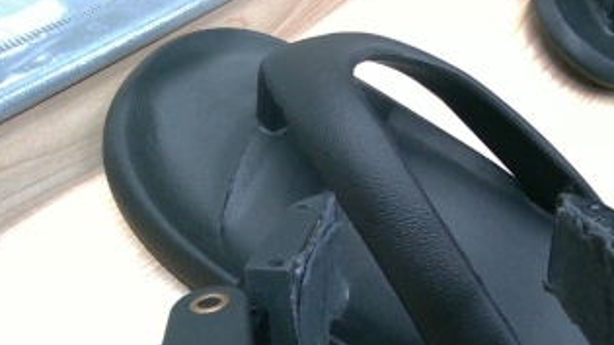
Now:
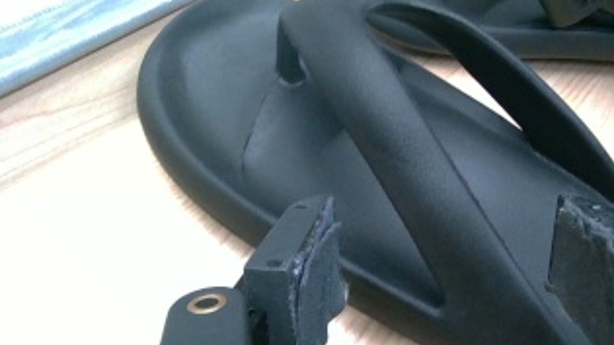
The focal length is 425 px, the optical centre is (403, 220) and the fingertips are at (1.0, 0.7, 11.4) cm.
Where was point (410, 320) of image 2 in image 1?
out of view
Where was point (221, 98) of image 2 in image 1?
[196, 150]
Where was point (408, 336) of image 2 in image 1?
out of view
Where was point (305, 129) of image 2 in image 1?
[288, 183]
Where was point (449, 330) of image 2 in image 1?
out of view
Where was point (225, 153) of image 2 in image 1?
[201, 214]
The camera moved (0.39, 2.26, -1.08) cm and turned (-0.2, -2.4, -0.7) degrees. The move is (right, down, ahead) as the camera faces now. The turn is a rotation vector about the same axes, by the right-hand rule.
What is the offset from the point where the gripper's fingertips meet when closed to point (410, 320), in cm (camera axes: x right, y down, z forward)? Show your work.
Same point in image 1: out of view, so can't triangulate
Estimated depth ≈ 14.3 cm
Right of the camera = (x − centre x) × depth / focal length = (410 − 403) × 14.3 / 425 = 0.2 cm
Down from the camera = (y − centre y) × depth / focal length = (320 − 220) × 14.3 / 425 = 3.4 cm
From the fingertips = (right, down, depth) − fingertips = (0.2, 3.4, 14.3) − (1.0, 0.7, 11.4) = (-0.8, 2.7, 2.9) cm
Would the fingertips close on that exact spot? no
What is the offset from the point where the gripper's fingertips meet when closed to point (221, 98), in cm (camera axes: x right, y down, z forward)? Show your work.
Same point in image 1: (196, 150)
Lens distortion: small
With the camera's turn undone = (196, 150) rotated by (0.2, 2.4, 0.7) degrees = (218, 147)
Parallax in y = 147 − 98 = 49 px
Pixels from centre = 147 − 220 = -73 px
Depth = (focal length × move down − pixels from centre × move ahead) / parallax = (425 × 2.26 − (-73) × (-1.08)) / 49 = (960.5 − 78.84) / 49 = 881.66 / 49 = 18.0 cm
Right of the camera = (x − centre x) × depth / focal length = (221 − 403) × 18.0 / 425 = -7.7 cm
Down from the camera = (y − centre y) × depth / focal length = (98 − 220) × 18.0 / 425 = -5.2 cm
From the fingertips = (right, down, depth) − fingertips = (-7.7, -5.2, 18.0) − (1.0, 0.7, 11.4) = (-8.7, -5.9, 6.6) cm
Would the fingertips close on that exact spot? no
